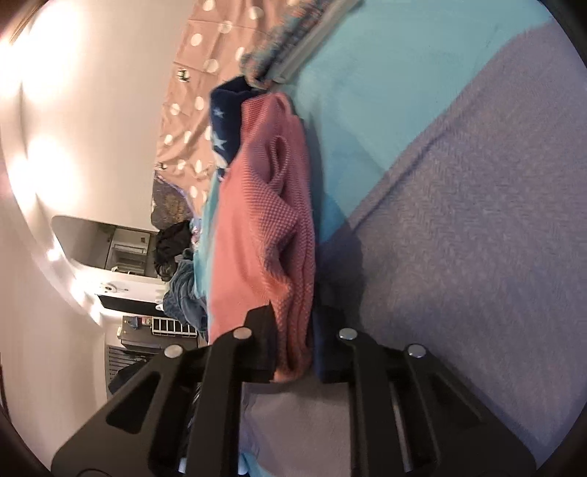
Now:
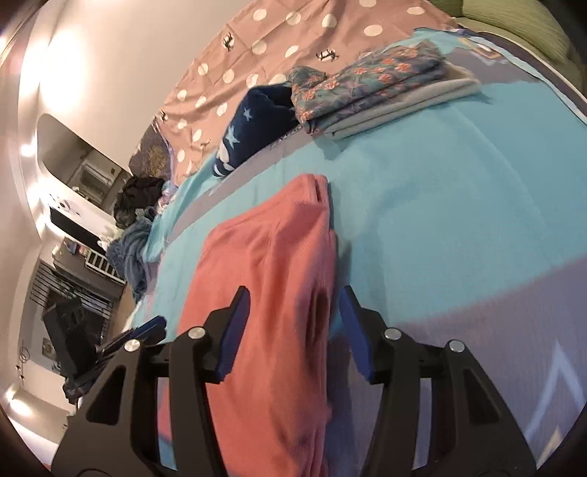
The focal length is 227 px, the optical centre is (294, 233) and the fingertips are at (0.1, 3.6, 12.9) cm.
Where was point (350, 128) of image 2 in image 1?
[294, 64]
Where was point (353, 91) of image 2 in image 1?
[281, 37]
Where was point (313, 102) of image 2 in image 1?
[255, 64]
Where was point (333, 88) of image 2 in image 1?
[265, 45]
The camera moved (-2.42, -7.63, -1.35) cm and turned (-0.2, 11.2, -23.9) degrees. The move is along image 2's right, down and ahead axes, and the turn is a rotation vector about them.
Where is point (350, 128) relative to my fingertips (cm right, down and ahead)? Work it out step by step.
In image 1: (294, 64)
Lens distortion: too large to triangulate
Depth: about 23.7 cm
Right of the camera: about 6.5 cm
Down from the camera: about -12.1 cm
Offset = (right, down, depth) - fingertips = (6.5, -12.1, 23.7) - (0.1, 3.6, 12.9) = (6.4, -15.7, 10.8) cm
Is that point where the fingertips would close? no
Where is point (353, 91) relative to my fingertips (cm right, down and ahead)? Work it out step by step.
In image 1: (281, 37)
Lens distortion: too large to triangulate
Depth: about 21.7 cm
Right of the camera: about 6.9 cm
Down from the camera: about -16.3 cm
Offset = (right, down, depth) - fingertips = (6.9, -16.3, 21.7) - (0.1, 3.6, 12.9) = (6.8, -19.9, 8.8) cm
Is that point where the fingertips would close? no
